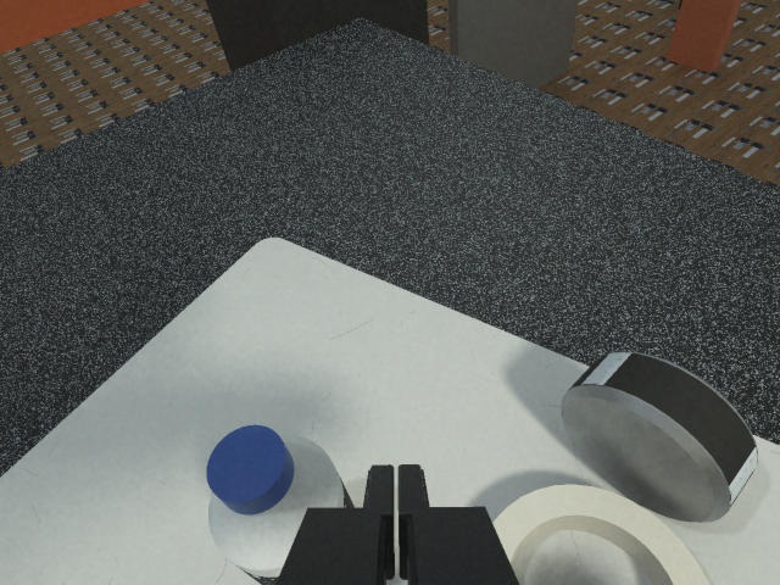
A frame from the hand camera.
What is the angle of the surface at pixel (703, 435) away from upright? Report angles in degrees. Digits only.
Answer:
65
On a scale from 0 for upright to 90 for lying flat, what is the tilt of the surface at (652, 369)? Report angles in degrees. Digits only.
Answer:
71
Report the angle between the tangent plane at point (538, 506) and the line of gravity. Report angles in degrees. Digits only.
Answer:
90
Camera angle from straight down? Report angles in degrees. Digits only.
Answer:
42
